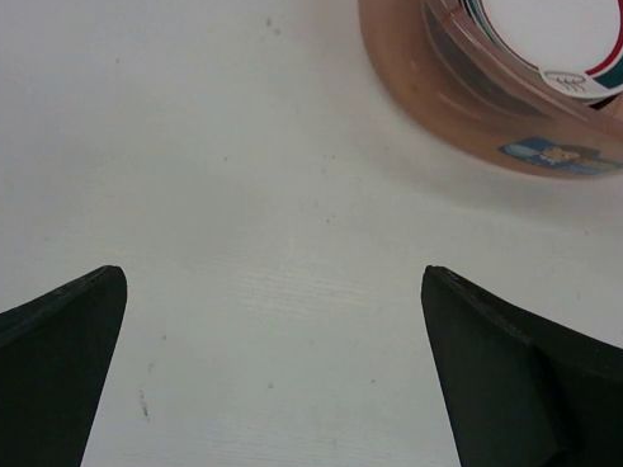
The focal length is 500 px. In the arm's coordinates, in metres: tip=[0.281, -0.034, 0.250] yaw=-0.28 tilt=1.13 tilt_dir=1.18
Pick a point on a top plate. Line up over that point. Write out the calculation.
Top plate: at (553, 0)
Where the gripper would land: (215, 314)
Offset right in the image: about 0.289 m
Offset up in the image: about 0.277 m
Image right, in the arm's axes = (cos(yaw), sin(yaw)) = (cos(-0.28), sin(-0.28)) = (0.961, -0.276)
Image up, in the arm's axes = (-sin(yaw), cos(yaw)) = (0.276, 0.961)
Move = offset right * image right + offset up * image up = 0.289 * (0.961, -0.276) + 0.277 * (0.276, 0.961) = (0.354, 0.186) m
Target = tip + move = (0.281, -0.034) + (0.354, 0.186) = (0.635, 0.152) m
Length of the move = sqrt(0.354^2 + 0.186^2) = 0.400 m
Lined up already (within 0.02 m)? 0.400 >= 0.02, so no
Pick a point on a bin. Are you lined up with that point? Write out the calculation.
Bin: at (440, 102)
Where the gripper would land: (215, 314)
Offset right in the image: about 0.191 m
Offset up in the image: about 0.185 m
Image right, in the arm's axes = (cos(yaw), sin(yaw)) = (cos(-0.28), sin(-0.28)) = (0.961, -0.276)
Image up, in the arm's axes = (-sin(yaw), cos(yaw)) = (0.276, 0.961)
Move = offset right * image right + offset up * image up = 0.191 * (0.961, -0.276) + 0.185 * (0.276, 0.961) = (0.235, 0.125) m
Target = tip + move = (0.281, -0.034) + (0.235, 0.125) = (0.516, 0.091) m
Length of the move = sqrt(0.235^2 + 0.125^2) = 0.266 m
Lined up (within 0.02 m)? 0.266 >= 0.02, so no
